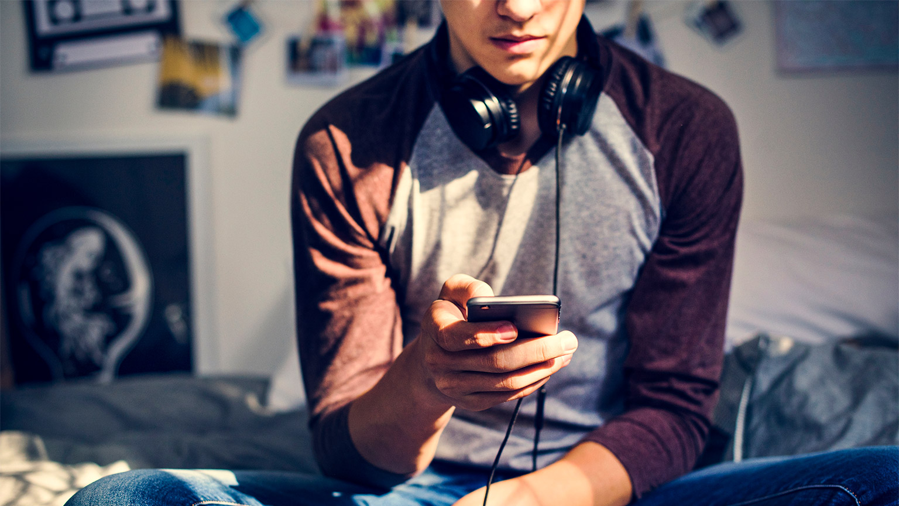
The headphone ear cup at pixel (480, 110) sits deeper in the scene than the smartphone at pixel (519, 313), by 16.9 centimetres.
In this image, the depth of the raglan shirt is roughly 72.7 centimetres.
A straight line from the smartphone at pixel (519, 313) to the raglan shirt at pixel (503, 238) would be 25.2 centimetres long.
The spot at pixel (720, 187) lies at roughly 72.1 centimetres from the camera.
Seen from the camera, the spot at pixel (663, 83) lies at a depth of 73.6 centimetres.
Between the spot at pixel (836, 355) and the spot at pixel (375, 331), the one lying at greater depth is the spot at pixel (836, 355).
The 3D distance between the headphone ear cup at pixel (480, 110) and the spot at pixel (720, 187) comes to 27.6 centimetres.
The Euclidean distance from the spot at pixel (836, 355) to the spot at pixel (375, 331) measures 64.2 centimetres.
